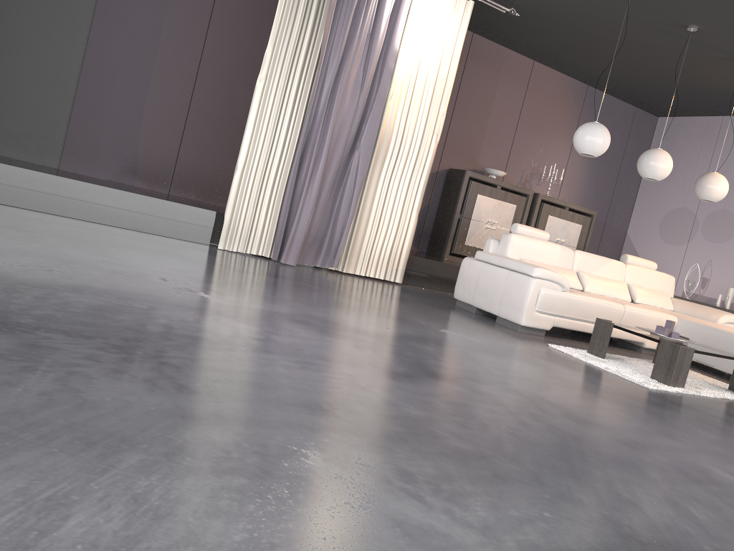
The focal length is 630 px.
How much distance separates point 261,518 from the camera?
3.98 feet

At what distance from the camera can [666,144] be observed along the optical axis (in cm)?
904

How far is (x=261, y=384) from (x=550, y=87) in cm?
723

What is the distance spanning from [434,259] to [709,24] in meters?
3.38

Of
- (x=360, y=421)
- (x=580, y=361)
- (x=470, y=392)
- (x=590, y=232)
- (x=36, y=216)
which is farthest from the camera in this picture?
(x=590, y=232)

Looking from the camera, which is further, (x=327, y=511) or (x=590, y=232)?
(x=590, y=232)

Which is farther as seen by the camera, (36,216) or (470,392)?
(36,216)

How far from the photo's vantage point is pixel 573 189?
872cm

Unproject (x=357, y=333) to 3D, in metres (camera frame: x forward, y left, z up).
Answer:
(3.27, 0.05, -0.46)

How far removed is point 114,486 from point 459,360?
2.25m

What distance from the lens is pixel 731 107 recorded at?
7919mm

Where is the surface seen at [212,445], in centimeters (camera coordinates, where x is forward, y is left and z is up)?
(148, 36, -47)

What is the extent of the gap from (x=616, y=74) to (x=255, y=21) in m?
4.42

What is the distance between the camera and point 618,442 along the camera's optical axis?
7.99 ft

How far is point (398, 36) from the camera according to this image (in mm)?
5683

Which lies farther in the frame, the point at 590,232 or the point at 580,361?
the point at 590,232

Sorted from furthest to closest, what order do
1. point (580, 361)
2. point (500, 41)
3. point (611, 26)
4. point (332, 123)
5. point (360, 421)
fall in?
1. point (500, 41)
2. point (611, 26)
3. point (332, 123)
4. point (580, 361)
5. point (360, 421)

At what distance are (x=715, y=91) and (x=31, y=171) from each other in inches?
286

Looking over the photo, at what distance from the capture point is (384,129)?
5.93m

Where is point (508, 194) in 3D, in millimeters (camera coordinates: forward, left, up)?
(7694, -1716, 597)

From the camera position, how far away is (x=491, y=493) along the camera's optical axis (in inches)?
63.6

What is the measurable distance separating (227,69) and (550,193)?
456 cm

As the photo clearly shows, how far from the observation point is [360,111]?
18.6 feet
